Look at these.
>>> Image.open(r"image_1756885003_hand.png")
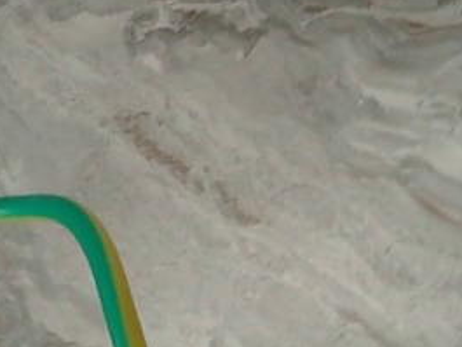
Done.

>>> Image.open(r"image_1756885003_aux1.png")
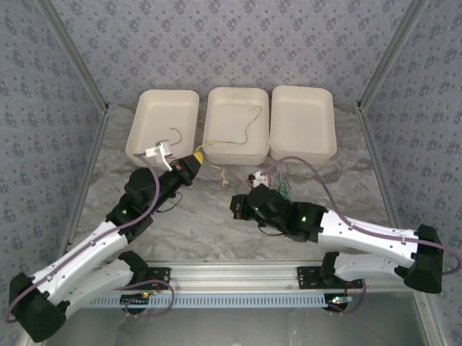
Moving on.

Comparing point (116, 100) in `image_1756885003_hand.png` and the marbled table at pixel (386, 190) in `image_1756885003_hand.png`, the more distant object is point (116, 100) in `image_1756885003_hand.png`.
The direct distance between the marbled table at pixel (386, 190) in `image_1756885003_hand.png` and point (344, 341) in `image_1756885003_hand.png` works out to 6.6 cm.
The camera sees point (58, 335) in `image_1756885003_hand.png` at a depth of 39.7 cm.
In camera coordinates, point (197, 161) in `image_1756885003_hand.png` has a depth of 36.2 cm.
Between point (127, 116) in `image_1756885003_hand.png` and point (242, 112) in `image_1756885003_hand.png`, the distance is 8.4 cm.
